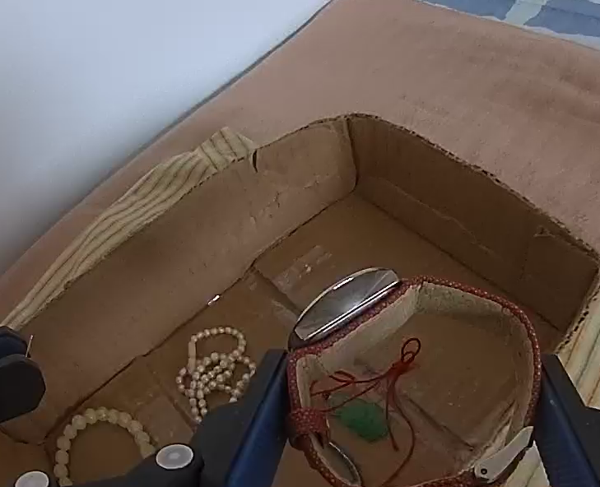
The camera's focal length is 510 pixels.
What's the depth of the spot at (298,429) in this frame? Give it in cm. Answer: approx. 10.5 cm
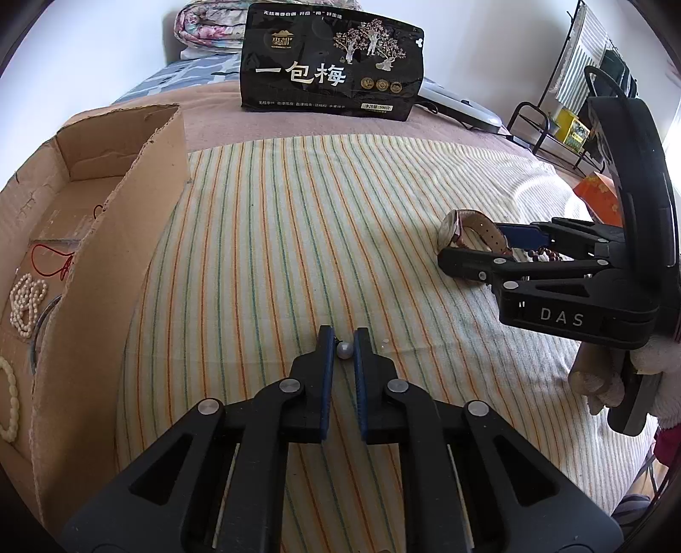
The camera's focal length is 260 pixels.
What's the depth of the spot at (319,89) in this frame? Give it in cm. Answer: approx. 27.0 cm
